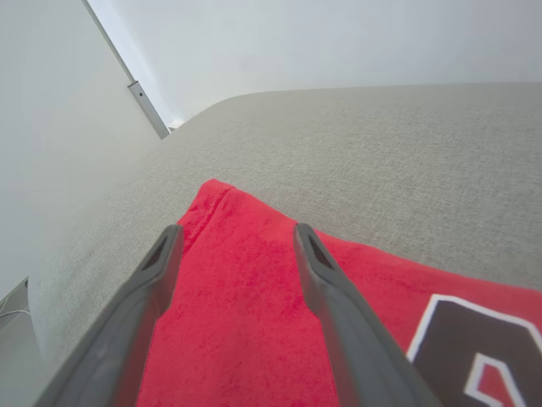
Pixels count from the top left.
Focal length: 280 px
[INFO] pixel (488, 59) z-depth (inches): 15.5
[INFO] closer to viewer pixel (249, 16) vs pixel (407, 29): pixel (407, 29)
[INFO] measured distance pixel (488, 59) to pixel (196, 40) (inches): 24.9
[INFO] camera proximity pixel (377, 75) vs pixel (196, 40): pixel (377, 75)
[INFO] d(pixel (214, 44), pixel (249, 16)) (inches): 5.9
